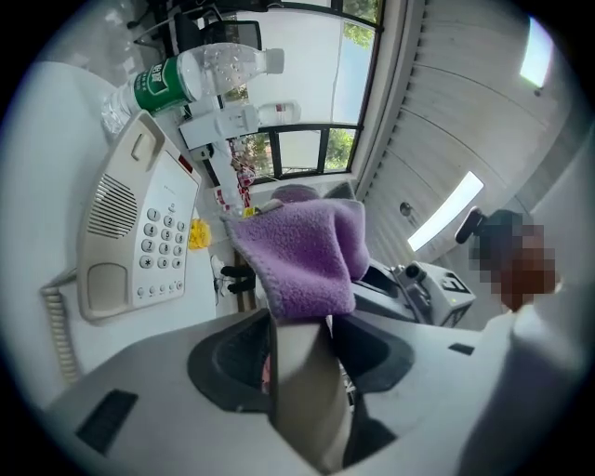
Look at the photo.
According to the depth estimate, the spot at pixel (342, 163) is 2.6 m from the camera.
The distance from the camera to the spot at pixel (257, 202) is 2.2 m.
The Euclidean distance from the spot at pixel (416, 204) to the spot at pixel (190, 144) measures 3.1 m.
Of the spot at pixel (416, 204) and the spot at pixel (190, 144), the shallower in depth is the spot at pixel (190, 144).
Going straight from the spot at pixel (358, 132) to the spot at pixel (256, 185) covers 2.1 m.
